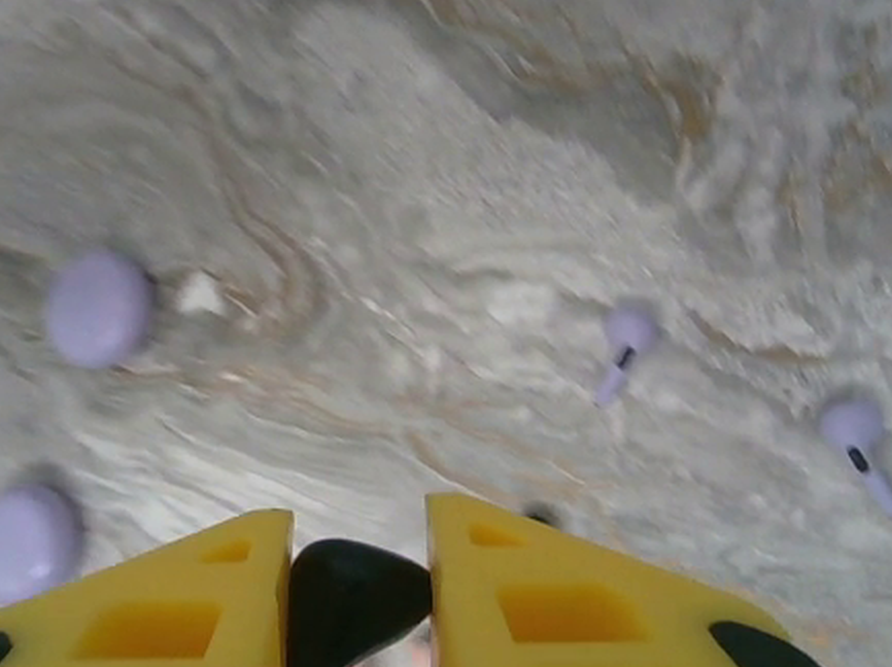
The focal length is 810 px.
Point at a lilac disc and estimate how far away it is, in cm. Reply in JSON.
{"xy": [101, 299], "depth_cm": 33.2}
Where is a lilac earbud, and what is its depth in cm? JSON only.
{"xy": [851, 423], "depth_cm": 23.0}
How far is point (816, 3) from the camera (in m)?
0.256
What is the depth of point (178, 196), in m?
0.349
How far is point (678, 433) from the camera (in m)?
0.251
